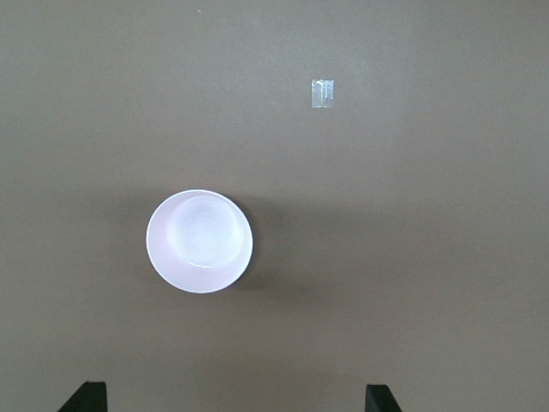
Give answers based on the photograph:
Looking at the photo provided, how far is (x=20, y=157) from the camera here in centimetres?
51.5

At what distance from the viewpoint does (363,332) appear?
55.7 centimetres

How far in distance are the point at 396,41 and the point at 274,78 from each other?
0.456 feet

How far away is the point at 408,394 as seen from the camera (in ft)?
1.876

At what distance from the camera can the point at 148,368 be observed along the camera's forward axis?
569mm

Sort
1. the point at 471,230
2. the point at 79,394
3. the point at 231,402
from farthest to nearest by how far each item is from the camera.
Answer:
the point at 231,402
the point at 471,230
the point at 79,394

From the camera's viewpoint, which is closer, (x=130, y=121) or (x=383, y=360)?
(x=130, y=121)

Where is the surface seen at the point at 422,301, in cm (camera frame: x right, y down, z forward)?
(18.6, 12.1, 54.8)

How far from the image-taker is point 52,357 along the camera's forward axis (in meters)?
0.567

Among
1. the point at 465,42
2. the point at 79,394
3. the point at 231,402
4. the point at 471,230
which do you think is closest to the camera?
the point at 79,394

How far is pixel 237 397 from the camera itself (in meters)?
0.576

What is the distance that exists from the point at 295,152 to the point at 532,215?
0.294m

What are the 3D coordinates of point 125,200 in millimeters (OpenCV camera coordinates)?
(-180, -7, 525)

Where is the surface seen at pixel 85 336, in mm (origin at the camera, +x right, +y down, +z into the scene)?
(-249, 172, 561)

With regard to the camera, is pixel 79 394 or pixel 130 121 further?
pixel 130 121

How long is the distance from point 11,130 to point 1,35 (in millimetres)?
104

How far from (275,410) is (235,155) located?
345 mm

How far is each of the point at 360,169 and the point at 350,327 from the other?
202 mm

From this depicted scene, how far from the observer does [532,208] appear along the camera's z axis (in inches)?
20.64

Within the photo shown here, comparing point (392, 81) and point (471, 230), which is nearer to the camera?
point (392, 81)

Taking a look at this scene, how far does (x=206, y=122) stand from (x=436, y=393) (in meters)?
0.458

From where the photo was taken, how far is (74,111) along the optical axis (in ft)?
1.655

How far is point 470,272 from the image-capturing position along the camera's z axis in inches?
21.27
